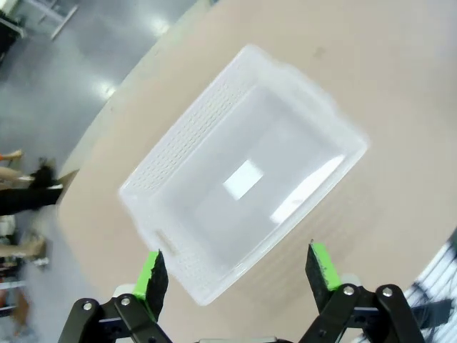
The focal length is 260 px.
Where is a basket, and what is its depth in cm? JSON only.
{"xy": [178, 157], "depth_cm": 40.8}
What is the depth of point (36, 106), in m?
2.032
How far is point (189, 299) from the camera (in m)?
0.390
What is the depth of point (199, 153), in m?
0.416
